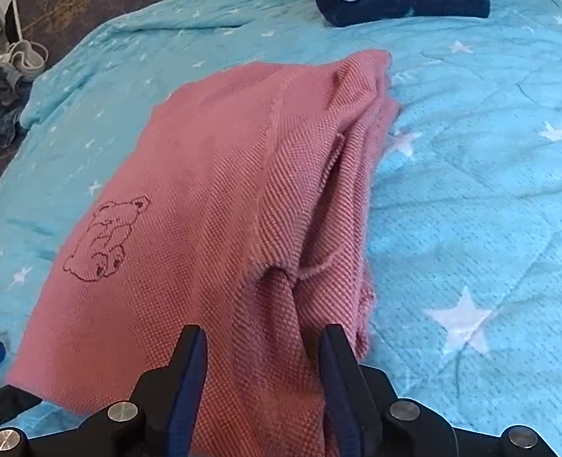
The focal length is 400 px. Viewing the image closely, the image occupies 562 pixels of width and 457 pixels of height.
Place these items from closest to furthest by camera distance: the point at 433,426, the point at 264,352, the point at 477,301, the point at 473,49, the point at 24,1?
the point at 433,426, the point at 264,352, the point at 477,301, the point at 473,49, the point at 24,1

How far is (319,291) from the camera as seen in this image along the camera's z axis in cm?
13.6

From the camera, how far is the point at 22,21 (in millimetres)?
1229

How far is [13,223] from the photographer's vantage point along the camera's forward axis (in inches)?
15.44

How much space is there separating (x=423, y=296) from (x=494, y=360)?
0.041 metres

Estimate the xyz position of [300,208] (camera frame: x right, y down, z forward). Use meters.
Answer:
(0.007, -0.007, 0.141)

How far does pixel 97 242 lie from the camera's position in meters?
0.191

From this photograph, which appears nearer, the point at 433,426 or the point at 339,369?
the point at 433,426

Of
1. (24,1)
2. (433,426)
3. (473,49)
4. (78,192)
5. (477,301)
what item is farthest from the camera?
(24,1)

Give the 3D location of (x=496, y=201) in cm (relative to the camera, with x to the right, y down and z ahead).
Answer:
(10.4, -1.3, 17.4)

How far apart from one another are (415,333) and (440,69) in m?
0.213

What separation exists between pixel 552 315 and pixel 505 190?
0.072 meters

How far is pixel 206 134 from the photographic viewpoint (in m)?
0.221

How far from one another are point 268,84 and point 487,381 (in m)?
0.203

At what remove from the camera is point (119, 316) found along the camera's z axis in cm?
15.7

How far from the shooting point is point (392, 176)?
0.683ft

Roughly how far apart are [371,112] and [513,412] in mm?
150

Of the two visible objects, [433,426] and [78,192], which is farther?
[78,192]

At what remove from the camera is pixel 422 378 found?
0.132 metres

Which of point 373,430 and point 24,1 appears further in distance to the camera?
point 24,1

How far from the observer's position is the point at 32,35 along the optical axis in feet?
4.070

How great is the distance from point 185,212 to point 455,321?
0.122m

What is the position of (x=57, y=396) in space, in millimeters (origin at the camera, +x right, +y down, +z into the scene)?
(-98, 74, 146)
